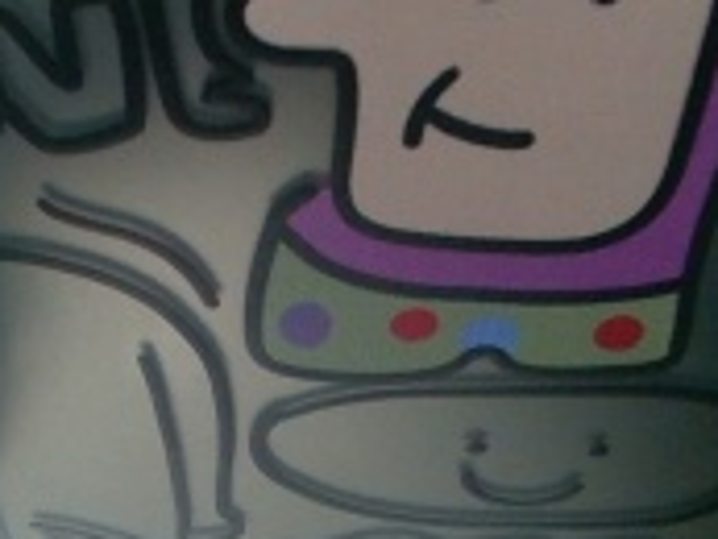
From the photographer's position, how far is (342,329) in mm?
67

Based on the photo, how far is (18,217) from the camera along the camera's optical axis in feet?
0.19

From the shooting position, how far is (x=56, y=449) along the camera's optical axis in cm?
7.6

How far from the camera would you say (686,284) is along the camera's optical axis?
64 millimetres

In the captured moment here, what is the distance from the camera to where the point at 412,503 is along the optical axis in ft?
0.27

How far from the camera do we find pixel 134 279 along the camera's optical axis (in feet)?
0.21

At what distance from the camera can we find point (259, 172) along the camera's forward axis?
2.23 inches

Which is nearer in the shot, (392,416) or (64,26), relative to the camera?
(64,26)

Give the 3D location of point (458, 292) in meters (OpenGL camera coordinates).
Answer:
(0.007, -0.002, -0.064)

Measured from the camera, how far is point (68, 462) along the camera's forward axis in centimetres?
7.7

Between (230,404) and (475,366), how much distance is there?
0.064 ft

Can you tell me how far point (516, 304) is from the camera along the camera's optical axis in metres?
0.07

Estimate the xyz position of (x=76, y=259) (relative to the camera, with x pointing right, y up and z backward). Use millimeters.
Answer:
(-20, 1, -61)

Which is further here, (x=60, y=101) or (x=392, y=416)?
(x=392, y=416)

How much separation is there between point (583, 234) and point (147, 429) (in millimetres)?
38

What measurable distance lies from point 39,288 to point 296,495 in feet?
0.10

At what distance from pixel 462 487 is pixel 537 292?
0.077ft

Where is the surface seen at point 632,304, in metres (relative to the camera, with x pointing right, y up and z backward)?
(0.019, -0.002, -0.065)

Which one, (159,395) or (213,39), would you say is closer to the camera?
(213,39)

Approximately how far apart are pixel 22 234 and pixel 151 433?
0.074ft
